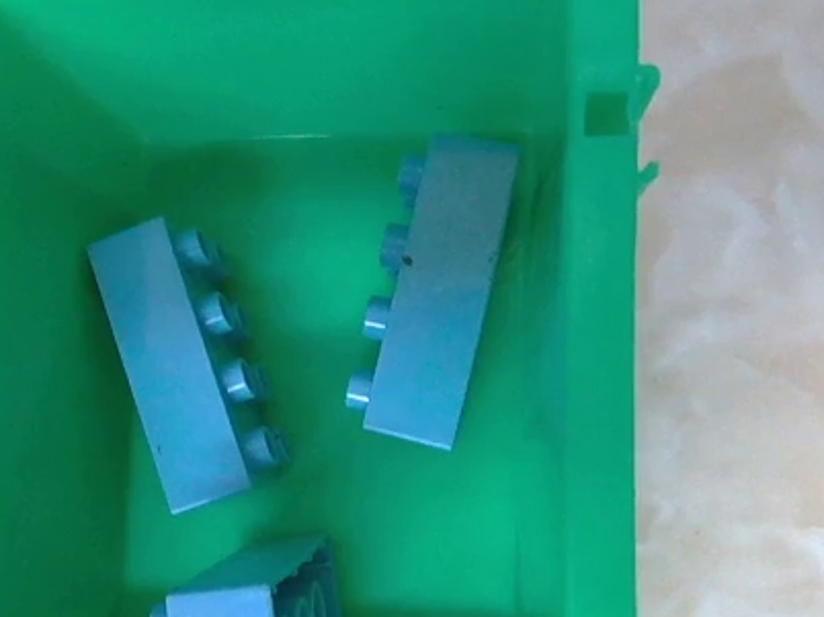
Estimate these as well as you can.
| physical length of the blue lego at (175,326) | 62 millimetres |
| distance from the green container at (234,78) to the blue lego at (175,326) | 54 millimetres |
